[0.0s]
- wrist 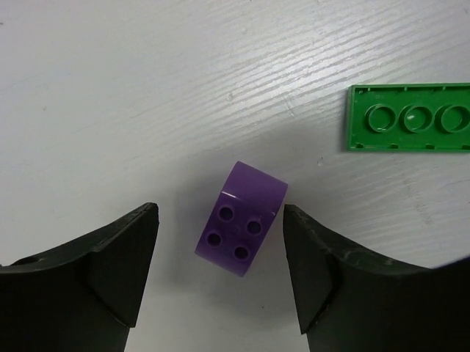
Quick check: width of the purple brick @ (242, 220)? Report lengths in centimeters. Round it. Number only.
3

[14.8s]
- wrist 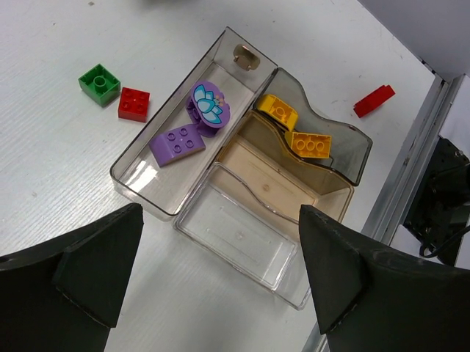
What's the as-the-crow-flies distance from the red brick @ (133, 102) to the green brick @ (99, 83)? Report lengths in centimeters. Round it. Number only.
5

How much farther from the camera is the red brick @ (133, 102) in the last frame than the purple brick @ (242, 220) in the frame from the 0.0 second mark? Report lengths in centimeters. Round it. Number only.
18

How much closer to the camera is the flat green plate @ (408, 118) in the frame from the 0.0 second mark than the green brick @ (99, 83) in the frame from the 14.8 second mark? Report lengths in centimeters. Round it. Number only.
19

